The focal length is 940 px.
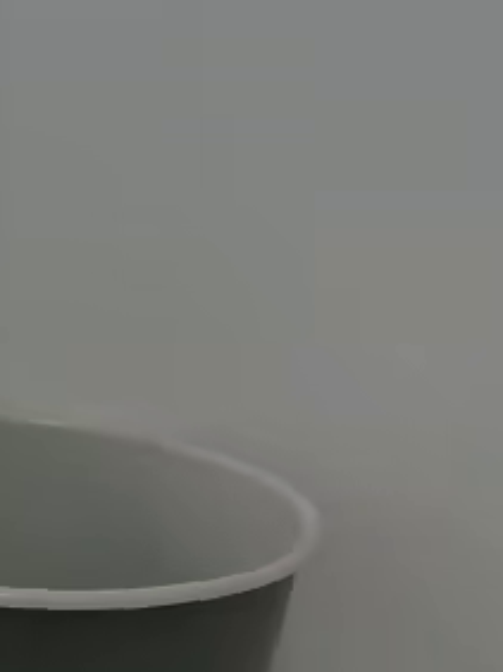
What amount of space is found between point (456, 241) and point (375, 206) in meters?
0.038

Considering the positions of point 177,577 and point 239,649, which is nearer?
point 239,649

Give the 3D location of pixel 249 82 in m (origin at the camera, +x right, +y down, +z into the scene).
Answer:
(-0.001, -0.101, 0.400)

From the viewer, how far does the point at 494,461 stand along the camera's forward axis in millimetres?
418

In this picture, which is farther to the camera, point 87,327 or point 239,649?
point 87,327

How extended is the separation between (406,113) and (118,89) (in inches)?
4.63

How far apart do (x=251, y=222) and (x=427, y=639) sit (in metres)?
0.211

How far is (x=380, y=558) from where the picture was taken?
1.396 ft

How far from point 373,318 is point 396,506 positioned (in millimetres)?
87

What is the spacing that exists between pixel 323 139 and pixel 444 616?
0.729 feet

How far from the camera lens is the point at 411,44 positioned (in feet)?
1.307

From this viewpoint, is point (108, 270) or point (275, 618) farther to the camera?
point (108, 270)

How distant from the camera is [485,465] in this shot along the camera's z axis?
0.419 m

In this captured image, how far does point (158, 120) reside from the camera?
402mm

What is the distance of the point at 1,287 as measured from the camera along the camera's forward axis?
1.345 ft

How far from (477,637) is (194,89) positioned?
0.277 metres

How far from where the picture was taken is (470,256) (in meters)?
0.407

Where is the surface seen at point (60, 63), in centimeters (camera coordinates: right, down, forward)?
(-7.6, -10.7, 40.0)

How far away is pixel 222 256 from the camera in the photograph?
0.408 m

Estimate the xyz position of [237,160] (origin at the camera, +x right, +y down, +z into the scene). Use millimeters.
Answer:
(-6, -70, 403)

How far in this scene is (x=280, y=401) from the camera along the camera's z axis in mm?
416
